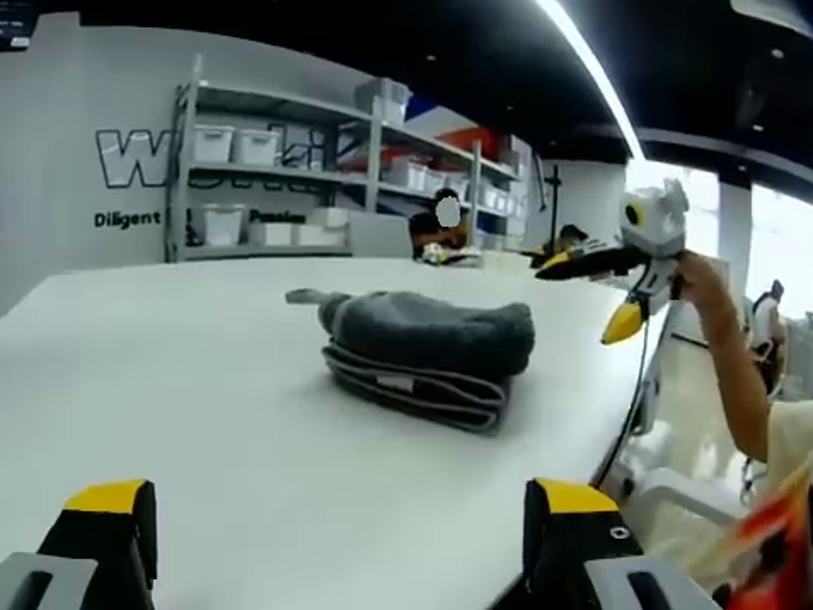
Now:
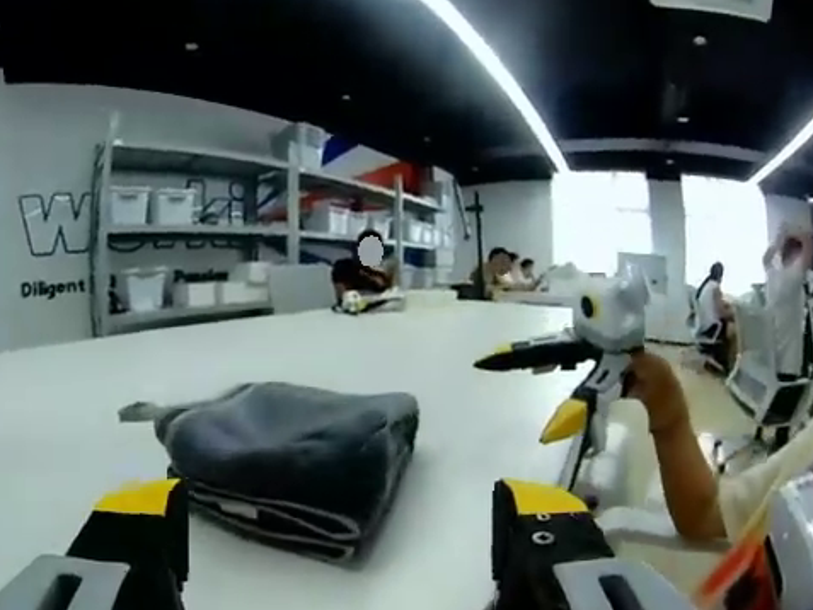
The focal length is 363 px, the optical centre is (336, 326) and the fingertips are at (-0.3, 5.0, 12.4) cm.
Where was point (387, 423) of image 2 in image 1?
[531, 314]
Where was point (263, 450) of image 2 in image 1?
[434, 326]
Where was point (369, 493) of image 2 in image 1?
[514, 367]
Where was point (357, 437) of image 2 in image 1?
[509, 320]
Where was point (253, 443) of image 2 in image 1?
[424, 321]
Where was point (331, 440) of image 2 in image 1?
[488, 322]
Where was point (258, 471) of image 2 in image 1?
[425, 344]
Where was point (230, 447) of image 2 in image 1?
[405, 322]
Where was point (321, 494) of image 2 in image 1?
[478, 364]
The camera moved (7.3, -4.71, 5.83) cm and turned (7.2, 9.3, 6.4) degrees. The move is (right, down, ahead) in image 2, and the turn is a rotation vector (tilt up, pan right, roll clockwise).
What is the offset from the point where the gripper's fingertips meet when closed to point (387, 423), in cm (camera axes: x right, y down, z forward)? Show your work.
Match in image 1: (531, 314)
Lens distortion: too large to triangulate
Estimated depth ~ 20.4 cm
Right of the camera ~ 2.9 cm
Down from the camera ~ 5.6 cm
From the fingertips = (right, down, depth) - fingertips = (2.9, 5.6, 20.4) - (-0.3, 5.0, 12.4) = (3.2, 0.6, 8.0) cm
Between the fingers? no
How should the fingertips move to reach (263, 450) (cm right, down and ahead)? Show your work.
Match in image 1: (434, 326)
Lens distortion: small
With the camera's turn undone = (434, 326) rotated by (-7.2, -9.3, -6.4) degrees = (375, 364)
Disparity in x = 375 - 263 = 112 px
Pixels from centre = 375 - 336 = 39 px
Depth = (focal length * move right - pixels from centre * move ahead) / disparity = (363 * 7.3 - 39 * 5.83) / 112 = (2649.9 - 227.37) / 112 = 2422.53 / 112 = 21.6 cm
Right of the camera ~ -4.6 cm
Down from the camera ~ 7.8 cm
From the fingertips = (right, down, depth) - fingertips = (-4.6, 7.8, 21.6) - (-0.3, 5.0, 12.4) = (-4.3, 2.8, 9.2) cm
Between the fingers? no
